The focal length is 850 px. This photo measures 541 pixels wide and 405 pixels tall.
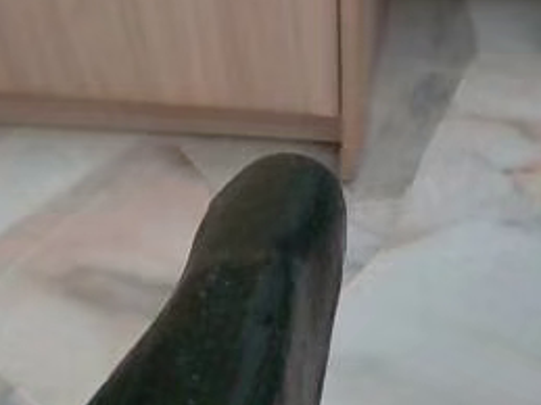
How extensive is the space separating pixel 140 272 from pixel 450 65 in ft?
1.624

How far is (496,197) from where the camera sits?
3.028 feet

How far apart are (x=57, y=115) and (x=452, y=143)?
44.8cm

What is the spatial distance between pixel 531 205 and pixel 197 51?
15.50 inches

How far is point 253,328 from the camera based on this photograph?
0.068 metres

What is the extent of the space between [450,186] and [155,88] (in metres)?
0.334

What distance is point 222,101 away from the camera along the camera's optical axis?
0.898 meters

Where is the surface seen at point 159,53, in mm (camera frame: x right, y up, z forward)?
(-107, 148, 867)

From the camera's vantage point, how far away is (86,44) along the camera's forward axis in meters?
0.875

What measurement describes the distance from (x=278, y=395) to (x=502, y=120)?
3.283ft

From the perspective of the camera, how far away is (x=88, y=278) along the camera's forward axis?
875 millimetres

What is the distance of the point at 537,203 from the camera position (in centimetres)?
91.3

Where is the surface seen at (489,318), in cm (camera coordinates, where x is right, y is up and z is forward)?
(21.3, -11.4, 80.8)

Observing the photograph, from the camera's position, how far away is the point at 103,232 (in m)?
0.917

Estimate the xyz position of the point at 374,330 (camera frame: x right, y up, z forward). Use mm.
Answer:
(100, -123, 809)

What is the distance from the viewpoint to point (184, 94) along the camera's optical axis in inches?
35.44

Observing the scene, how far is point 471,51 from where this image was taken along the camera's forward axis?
3.685ft

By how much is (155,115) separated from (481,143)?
0.376 m
